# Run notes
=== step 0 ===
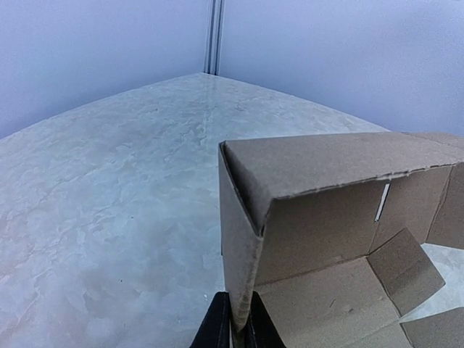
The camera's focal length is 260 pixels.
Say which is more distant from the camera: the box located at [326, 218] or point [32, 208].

Point [32, 208] is further away.

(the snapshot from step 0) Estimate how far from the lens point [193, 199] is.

Estimated at 0.230 m.

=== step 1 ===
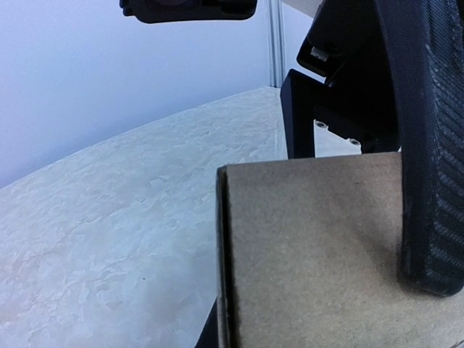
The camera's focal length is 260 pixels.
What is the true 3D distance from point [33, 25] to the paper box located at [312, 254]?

roughly 0.450 m

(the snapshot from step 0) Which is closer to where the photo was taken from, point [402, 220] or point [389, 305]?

Point [389, 305], by the look of it.

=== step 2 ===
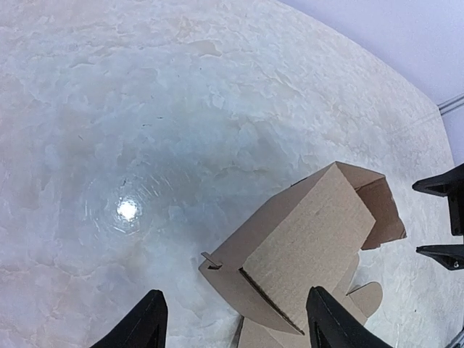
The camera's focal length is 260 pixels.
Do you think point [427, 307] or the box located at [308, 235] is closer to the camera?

It looks like the box located at [308, 235] is nearer.

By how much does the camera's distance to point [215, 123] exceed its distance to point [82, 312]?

That's about 0.100 m.

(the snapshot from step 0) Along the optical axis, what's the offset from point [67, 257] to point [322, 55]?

Looks like 0.370 m.

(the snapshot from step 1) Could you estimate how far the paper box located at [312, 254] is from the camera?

It's roughly 0.051 m from the lens.

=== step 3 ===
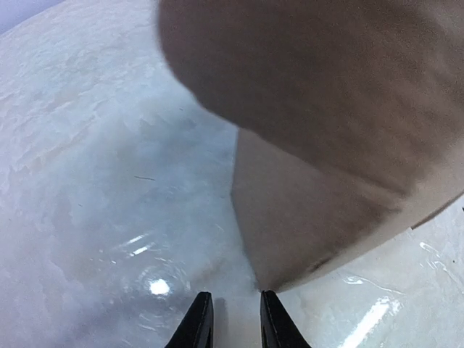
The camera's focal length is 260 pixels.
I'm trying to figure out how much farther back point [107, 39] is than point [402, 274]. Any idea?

It's 0.091 m deeper.

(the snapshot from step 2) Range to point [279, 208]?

0.186 m, roughly.

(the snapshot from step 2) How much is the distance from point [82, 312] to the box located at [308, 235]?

About 0.189 m, straight-line.

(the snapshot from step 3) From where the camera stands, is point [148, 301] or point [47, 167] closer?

Should be point [148, 301].

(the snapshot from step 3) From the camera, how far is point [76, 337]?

About 0.098 m.

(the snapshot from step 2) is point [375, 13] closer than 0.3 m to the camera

No

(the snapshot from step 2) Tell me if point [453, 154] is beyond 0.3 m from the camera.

Yes

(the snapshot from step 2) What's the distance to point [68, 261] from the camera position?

Depth: 0.174 m.

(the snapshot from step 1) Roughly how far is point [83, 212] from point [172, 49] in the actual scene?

Somewhere around 0.348 m.

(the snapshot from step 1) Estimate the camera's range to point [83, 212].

About 0.227 m from the camera.

